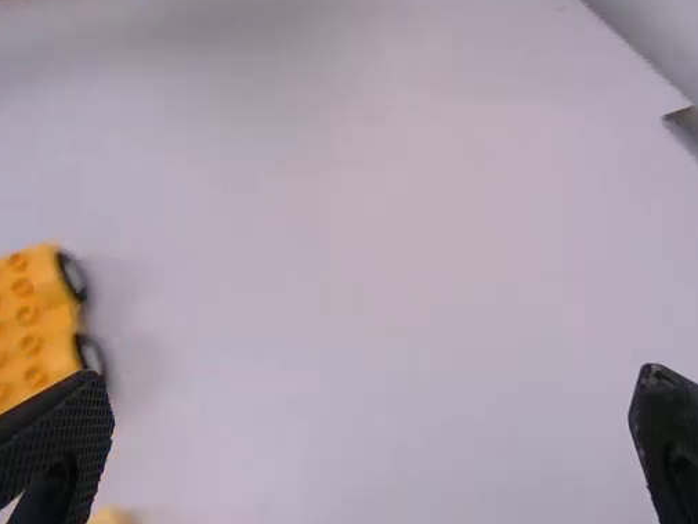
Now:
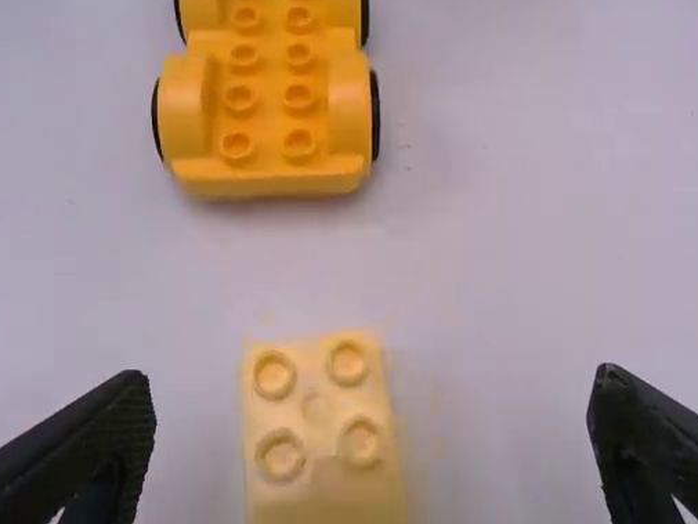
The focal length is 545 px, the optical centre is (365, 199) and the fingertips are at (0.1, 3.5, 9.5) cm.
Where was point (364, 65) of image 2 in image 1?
[69, 334]
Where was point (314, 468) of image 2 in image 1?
out of view
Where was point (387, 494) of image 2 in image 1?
out of view
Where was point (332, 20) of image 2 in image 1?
[48, 305]
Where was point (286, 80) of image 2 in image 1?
[24, 365]
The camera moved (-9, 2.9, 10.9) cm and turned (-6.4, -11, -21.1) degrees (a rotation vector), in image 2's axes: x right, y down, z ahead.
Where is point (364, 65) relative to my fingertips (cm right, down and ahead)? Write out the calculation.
Same point in image 1: (69, 334)
Lens distortion: small
Without the rotation = (69, 334) rotated by (6.4, 11, 21.1) degrees = (179, 177)
Parallax in x = 179 - 364 = -185 px
Pixels from centre = 179 - 365 = -186 px
Depth = (focal length · move right - pixels from centre · move ahead) / parallax = (545 · (-9) - (-186) · 10.9) / (-185) = (-4905 - (-2027.4)) / (-185) = -2877.6 / (-185) = 15.6 cm
Right of the camera = (x - centre x) · depth / focal length = (364 - 365) · 15.6 / 545 = 0.0 cm
Down from the camera = (y - centre y) · depth / focal length = (65 - 199) · 15.6 / 545 = -3.8 cm
Offset = (right, down, depth) - fingertips = (0.0, -3.8, 15.6) - (0.1, 3.5, 9.5) = (-0.1, -7.3, 6.1) cm
Between the fingers? no
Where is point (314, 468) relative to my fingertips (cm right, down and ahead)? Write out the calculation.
Same point in image 1: out of view, so can't triangulate
Estimated depth ≈ 10.8 cm
Right of the camera = (x - centre x) · depth / focal length = (314 - 365) · 10.8 / 545 = -1.0 cm
Down from the camera = (y - centre y) · depth / focal length = (468 - 199) · 10.8 / 545 = 5.3 cm
Offset = (right, down, depth) - fingertips = (-1.0, 5.3, 10.8) - (0.1, 3.5, 9.5) = (-1.1, 1.8, 1.3) cm
Between the fingers? no
